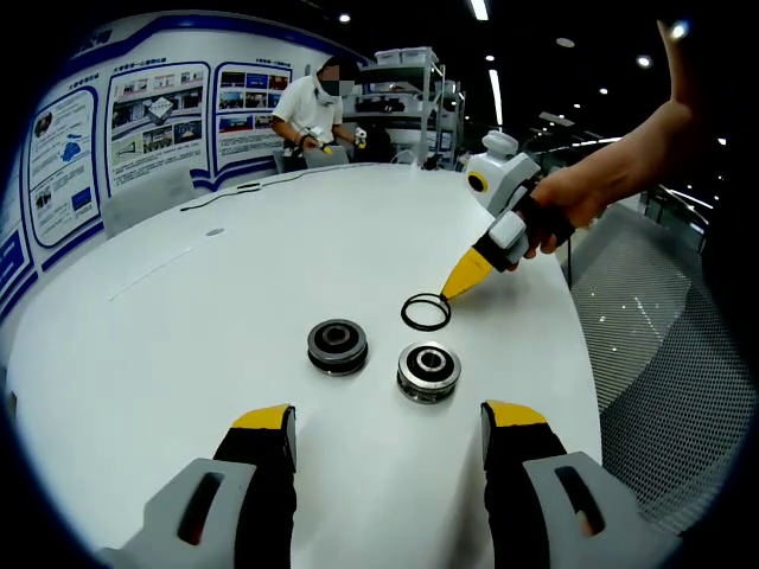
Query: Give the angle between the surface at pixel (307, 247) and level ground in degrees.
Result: 0°
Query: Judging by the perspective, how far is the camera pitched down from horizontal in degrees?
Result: 32°
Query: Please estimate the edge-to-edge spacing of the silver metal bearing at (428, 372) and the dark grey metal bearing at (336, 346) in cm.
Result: 2.3 cm
